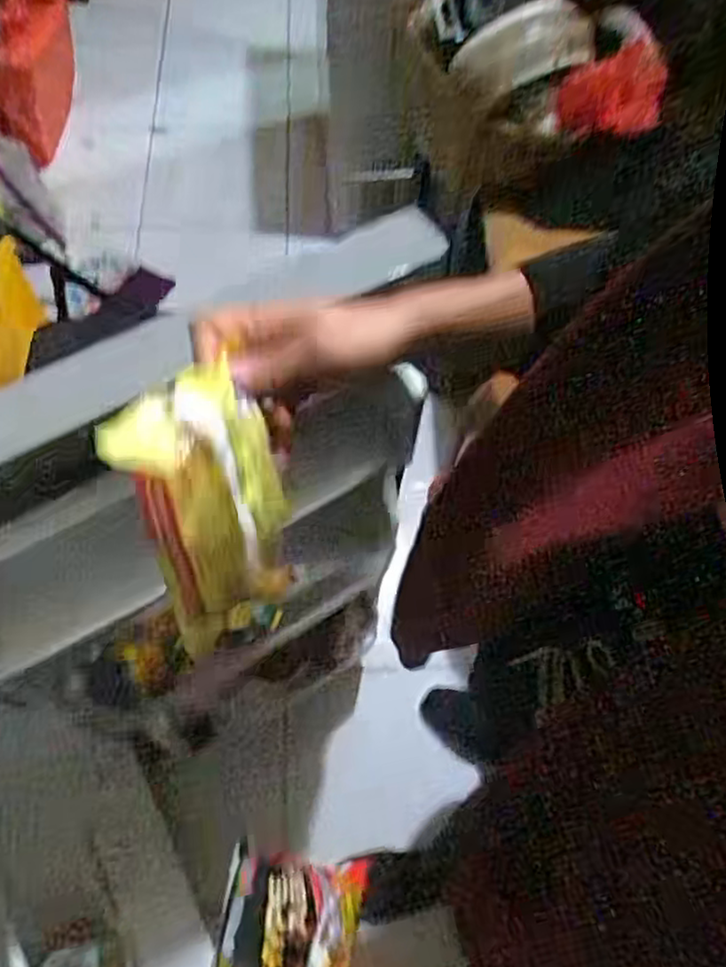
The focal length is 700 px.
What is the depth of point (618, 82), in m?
1.114
